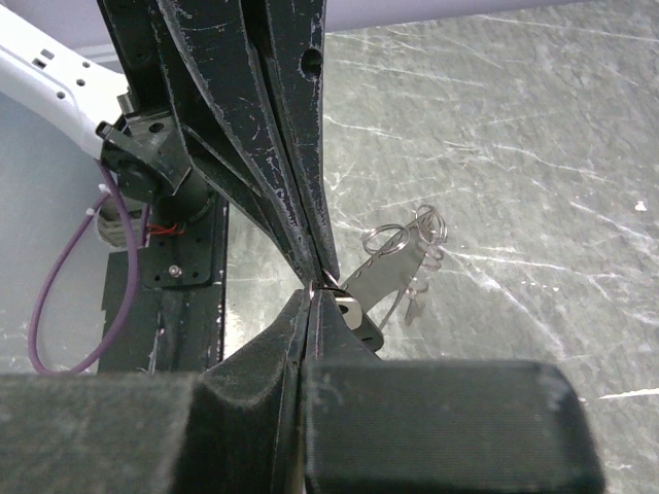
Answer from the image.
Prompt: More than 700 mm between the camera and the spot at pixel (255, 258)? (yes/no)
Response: No.

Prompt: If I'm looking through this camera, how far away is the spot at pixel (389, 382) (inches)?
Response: Estimated at 1.3 in.

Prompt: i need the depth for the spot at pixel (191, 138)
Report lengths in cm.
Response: Somewhere near 17.4 cm.

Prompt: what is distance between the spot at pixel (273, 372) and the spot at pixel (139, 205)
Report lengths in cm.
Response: Approximately 46.9 cm.

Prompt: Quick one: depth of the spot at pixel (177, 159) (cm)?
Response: Roughly 38.9 cm from the viewpoint.

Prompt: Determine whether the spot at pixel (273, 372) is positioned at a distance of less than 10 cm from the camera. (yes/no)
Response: Yes.

